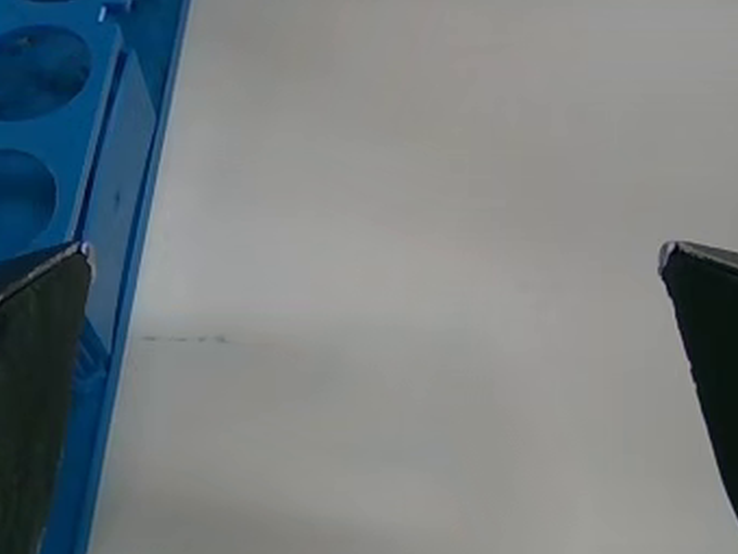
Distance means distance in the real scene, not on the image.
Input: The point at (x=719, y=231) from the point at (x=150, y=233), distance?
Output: 13.7 cm
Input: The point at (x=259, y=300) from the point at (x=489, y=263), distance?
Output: 5.4 cm
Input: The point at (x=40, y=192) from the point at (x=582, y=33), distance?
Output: 15.3 cm
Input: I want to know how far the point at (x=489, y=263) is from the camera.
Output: 20.3 cm
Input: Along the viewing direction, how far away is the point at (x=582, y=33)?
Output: 24.0 cm
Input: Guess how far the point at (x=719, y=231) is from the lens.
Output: 20.7 cm
